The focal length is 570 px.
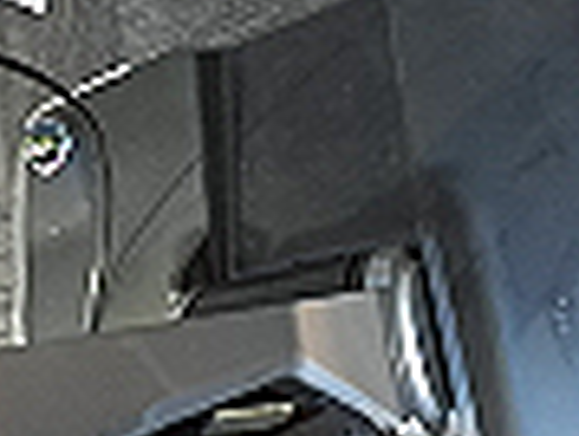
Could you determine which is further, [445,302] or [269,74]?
[269,74]

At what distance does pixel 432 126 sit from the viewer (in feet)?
1.383

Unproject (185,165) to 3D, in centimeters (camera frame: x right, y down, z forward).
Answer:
(-9.2, -4.7, 52.4)

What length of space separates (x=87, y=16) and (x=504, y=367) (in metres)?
0.867

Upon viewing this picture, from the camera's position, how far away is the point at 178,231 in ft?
1.683

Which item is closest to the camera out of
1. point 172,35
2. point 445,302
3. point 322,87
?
point 445,302

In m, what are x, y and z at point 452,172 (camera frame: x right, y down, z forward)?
(0.120, -0.033, 0.407)

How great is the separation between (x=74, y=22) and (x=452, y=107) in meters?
0.764

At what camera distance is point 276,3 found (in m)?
0.809

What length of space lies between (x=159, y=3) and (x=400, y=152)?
0.593m

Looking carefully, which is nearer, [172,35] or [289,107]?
[289,107]

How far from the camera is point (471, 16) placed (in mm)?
423

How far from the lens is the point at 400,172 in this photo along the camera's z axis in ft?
1.493

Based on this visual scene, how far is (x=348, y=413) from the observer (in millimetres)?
279

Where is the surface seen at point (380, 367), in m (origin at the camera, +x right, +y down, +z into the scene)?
(0.049, 0.080, 0.297)

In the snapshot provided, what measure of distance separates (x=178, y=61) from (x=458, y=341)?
0.369 meters

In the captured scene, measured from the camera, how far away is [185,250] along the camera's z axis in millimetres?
505

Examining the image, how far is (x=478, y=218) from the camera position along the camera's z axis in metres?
0.392

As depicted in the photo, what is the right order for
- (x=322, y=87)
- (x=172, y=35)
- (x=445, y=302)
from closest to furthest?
1. (x=445, y=302)
2. (x=322, y=87)
3. (x=172, y=35)

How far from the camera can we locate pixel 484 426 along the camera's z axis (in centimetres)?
36.2

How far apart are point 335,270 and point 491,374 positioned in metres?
0.129

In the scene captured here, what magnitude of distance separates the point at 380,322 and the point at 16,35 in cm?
95.6

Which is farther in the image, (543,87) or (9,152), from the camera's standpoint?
(9,152)
